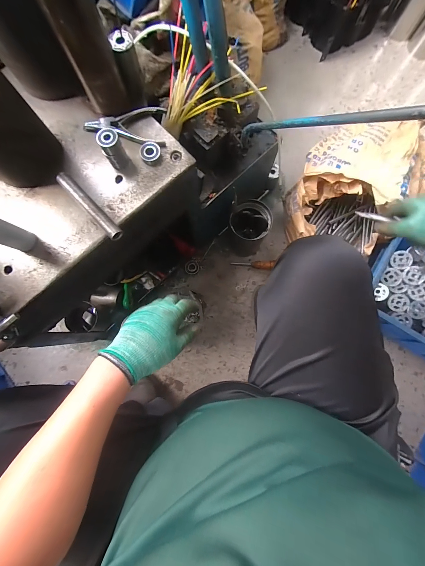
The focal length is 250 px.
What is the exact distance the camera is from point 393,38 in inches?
39.87

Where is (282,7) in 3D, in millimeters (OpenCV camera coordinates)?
(254, -1006, 915)

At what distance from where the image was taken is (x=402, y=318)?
2.355 ft

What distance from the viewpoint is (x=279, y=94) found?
3.165 ft

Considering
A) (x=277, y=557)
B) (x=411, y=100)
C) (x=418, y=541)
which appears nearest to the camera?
(x=418, y=541)

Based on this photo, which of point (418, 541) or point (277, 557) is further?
point (277, 557)

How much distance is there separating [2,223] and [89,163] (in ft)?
0.55

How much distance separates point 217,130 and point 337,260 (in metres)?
0.39

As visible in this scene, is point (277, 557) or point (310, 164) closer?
point (277, 557)

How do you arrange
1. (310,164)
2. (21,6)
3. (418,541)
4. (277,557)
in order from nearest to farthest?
(418,541) → (277,557) → (21,6) → (310,164)

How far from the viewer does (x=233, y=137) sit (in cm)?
54.0

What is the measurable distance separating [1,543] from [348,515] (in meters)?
0.33

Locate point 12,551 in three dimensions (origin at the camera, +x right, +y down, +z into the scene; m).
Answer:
(-0.199, 0.268, 0.250)

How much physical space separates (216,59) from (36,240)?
423mm

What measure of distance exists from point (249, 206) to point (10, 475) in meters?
0.70

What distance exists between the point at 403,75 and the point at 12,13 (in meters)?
1.31

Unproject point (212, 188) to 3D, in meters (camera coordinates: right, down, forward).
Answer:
(0.001, -0.229, 0.606)

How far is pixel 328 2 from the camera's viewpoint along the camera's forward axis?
2.872ft

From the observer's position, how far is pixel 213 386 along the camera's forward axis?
0.45m

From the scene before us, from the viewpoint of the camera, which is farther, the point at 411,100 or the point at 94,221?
the point at 411,100

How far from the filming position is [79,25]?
0.31m

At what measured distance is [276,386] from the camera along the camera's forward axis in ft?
1.28

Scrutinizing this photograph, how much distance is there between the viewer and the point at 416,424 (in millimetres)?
758
